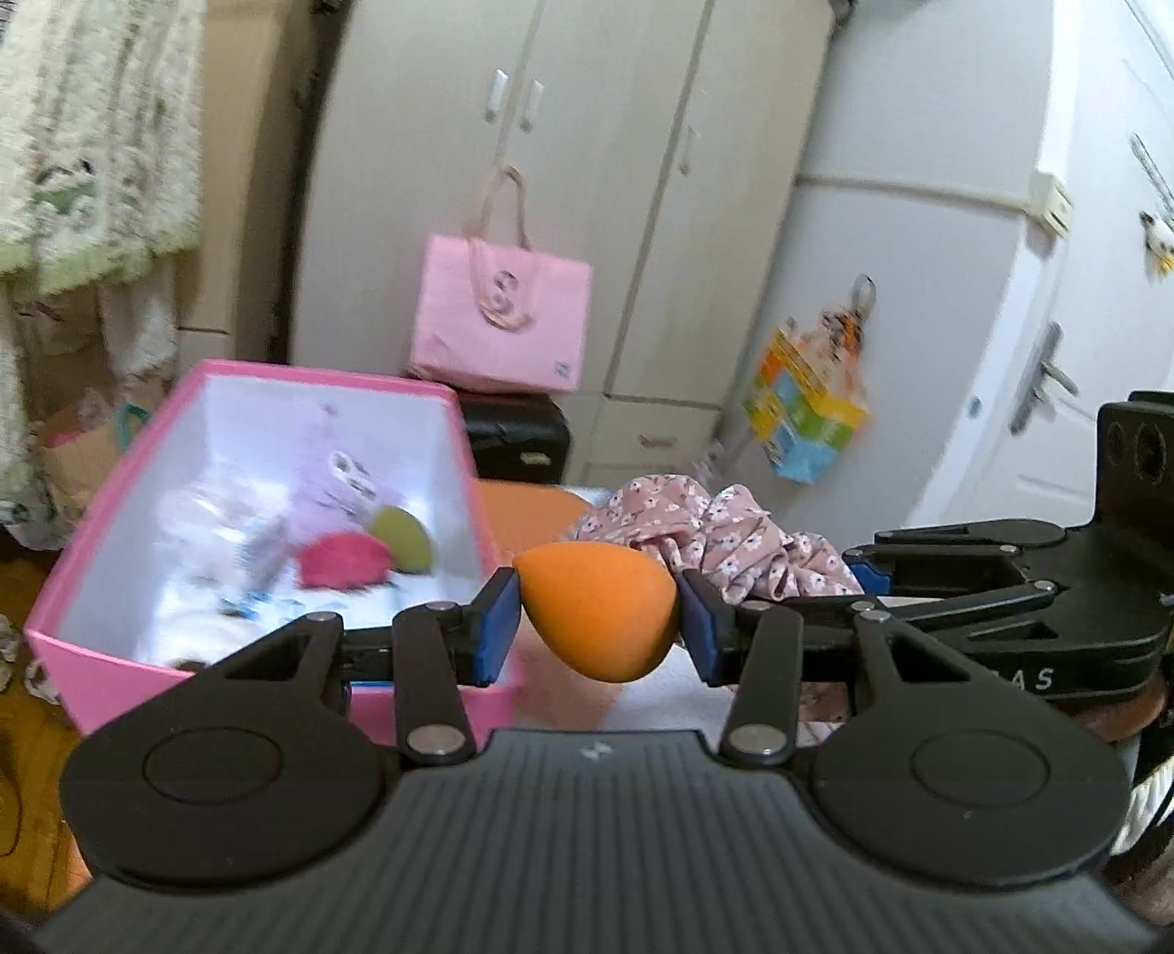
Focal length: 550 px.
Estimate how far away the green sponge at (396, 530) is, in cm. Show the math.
Physical span: about 5.5 cm
Edge pixels: (380, 507), (426, 572)
Span in the image = sqrt((426 - 380)^2 + (572 - 507)^2) = 80 px
Distance = focal length * physical span / span in the image = 550 * 5.5 / 80 = 37.8 cm
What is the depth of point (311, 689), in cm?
6.5
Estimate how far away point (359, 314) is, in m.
0.959
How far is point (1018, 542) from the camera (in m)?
0.165
